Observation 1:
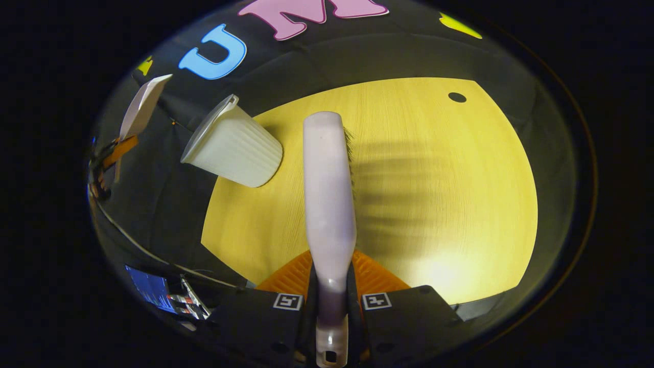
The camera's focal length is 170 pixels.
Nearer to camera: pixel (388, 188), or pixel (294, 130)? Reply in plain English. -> Pixel (388, 188) is the nearer one.
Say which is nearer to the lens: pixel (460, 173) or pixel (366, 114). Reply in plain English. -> Pixel (460, 173) is nearer.
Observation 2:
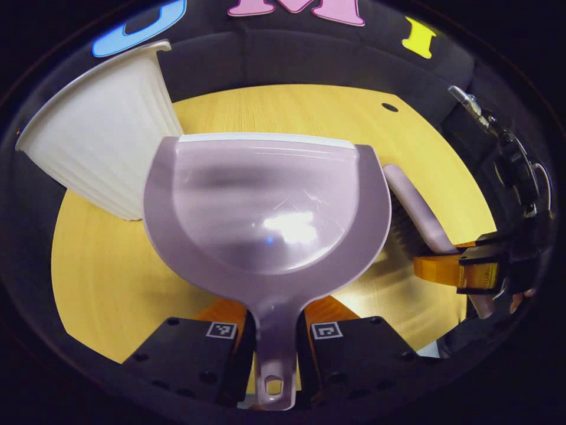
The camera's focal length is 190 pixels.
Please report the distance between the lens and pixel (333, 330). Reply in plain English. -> Looks like 2.7 inches.
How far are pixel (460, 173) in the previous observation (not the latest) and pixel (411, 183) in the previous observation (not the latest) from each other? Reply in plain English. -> Approximately 3.5 inches.
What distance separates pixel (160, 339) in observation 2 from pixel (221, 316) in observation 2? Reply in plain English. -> Just about 1.6 inches.
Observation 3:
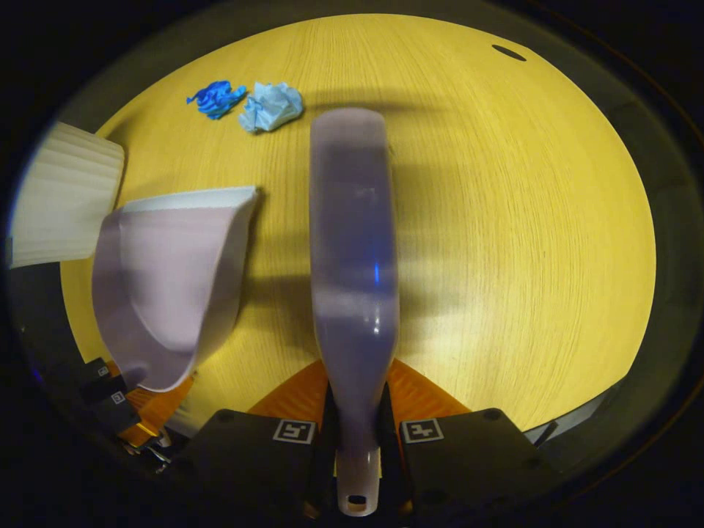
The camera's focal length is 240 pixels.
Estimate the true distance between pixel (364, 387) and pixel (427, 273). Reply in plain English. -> Roughly 3.3 inches in a straight line.
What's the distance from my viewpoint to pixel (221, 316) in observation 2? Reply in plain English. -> It's 3.4 inches away.
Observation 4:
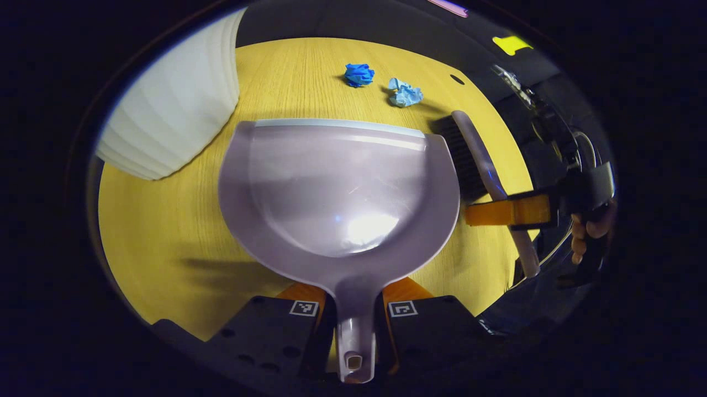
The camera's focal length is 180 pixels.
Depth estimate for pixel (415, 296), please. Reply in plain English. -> Depth: 3.3 inches.
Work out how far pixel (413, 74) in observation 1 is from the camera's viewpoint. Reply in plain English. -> It's roughly 11.0 inches from the lens.
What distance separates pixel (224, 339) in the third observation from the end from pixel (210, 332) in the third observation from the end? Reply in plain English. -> 0.4 inches or so.
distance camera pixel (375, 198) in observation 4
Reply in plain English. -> Looks like 5.8 inches.
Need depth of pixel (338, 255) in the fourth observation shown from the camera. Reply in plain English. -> About 5.1 inches from the camera.
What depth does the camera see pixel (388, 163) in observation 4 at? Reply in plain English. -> 5.9 inches, roughly.
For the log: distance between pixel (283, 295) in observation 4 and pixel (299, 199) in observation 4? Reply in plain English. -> 3.2 inches or so.
